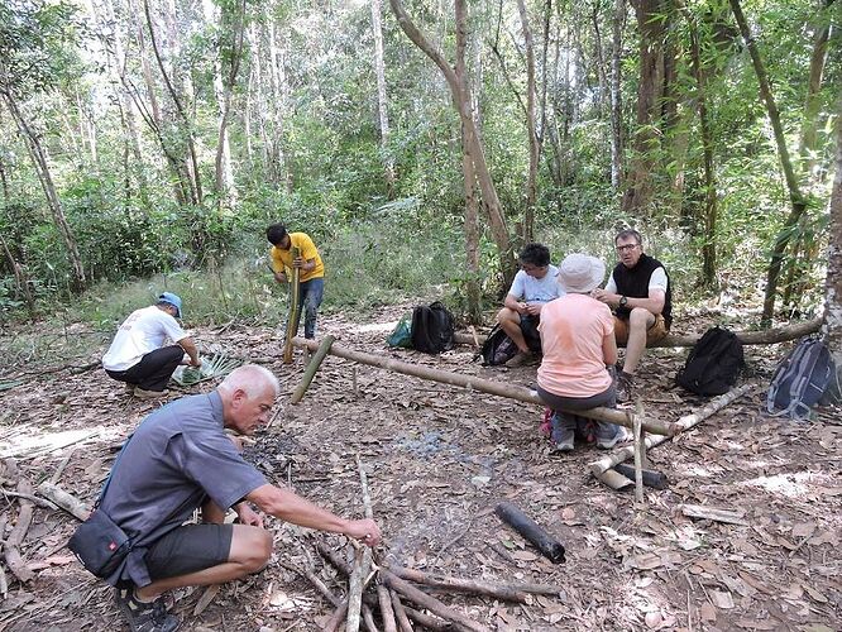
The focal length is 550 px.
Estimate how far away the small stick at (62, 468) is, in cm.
422.7
